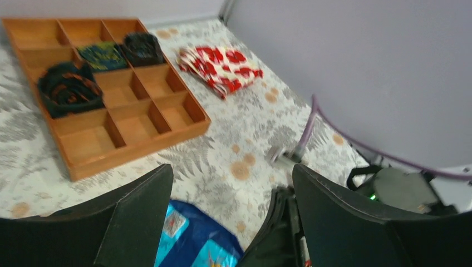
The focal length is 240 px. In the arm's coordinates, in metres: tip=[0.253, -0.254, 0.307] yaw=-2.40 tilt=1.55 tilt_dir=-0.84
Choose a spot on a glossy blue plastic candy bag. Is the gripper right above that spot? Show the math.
Glossy blue plastic candy bag: at (197, 244)
Where the gripper would land: (168, 250)
Gap right in the image ≈ 0.034 m
Gap up in the image ≈ 0.007 m
Image right, in the arm's axes = (cos(yaw), sin(yaw)) = (cos(-2.40), sin(-2.40)) = (-0.737, -0.675)
Image up, in the arm's axes = (-sin(yaw), cos(yaw)) = (0.675, -0.737)
Move = gap right × image right + gap up × image up = 0.034 × (-0.737, -0.675) + 0.007 × (0.675, -0.737) = (-0.020, -0.028) m
New position = tip + move = (0.253, -0.254) + (-0.020, -0.028) = (0.233, -0.282) m
Distance to move = √((-0.020)² + (-0.028)²) = 0.034 m
Lined up (within 0.02 m)? 0.034 ≥ 0.02, so no
